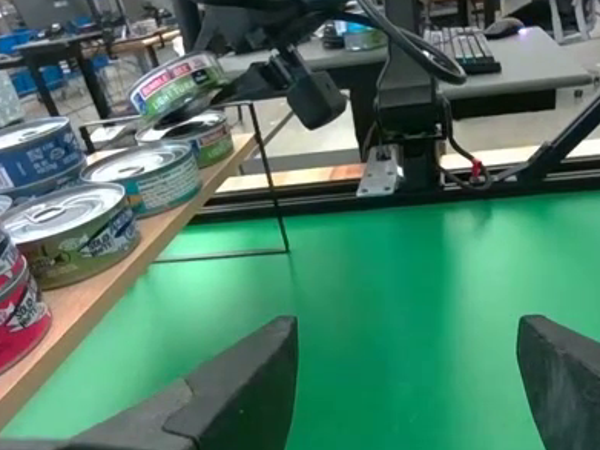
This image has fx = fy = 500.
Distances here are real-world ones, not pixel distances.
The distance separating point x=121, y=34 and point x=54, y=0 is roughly 19in.
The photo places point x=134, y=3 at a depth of 173in.
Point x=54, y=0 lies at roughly 148in from the camera.
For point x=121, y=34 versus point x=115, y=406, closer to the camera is point x=115, y=406.
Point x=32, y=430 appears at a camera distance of 17in.
